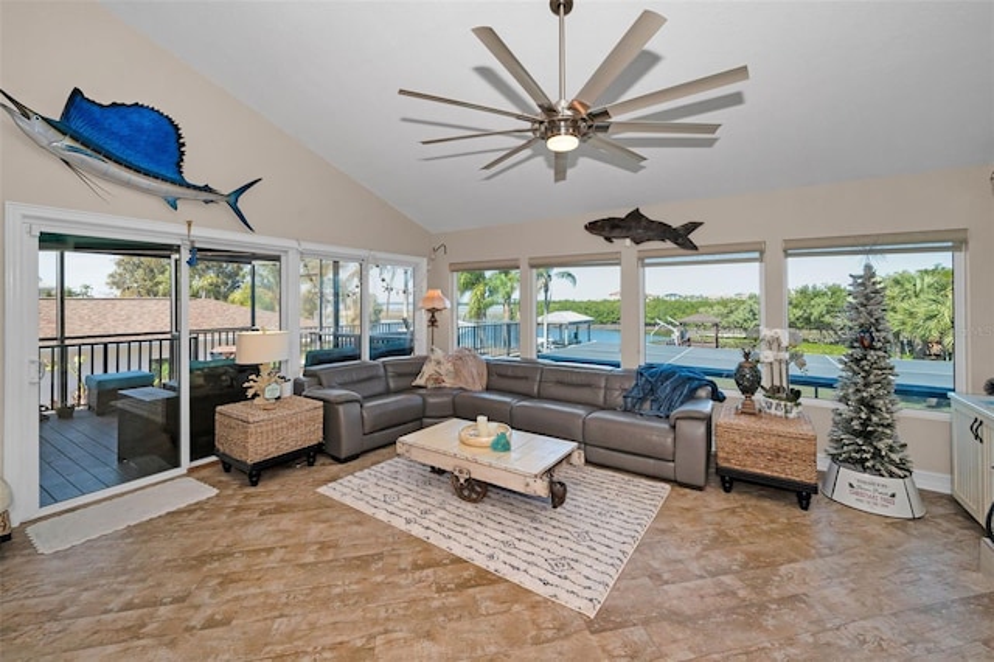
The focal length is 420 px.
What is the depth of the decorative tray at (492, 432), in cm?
316.0
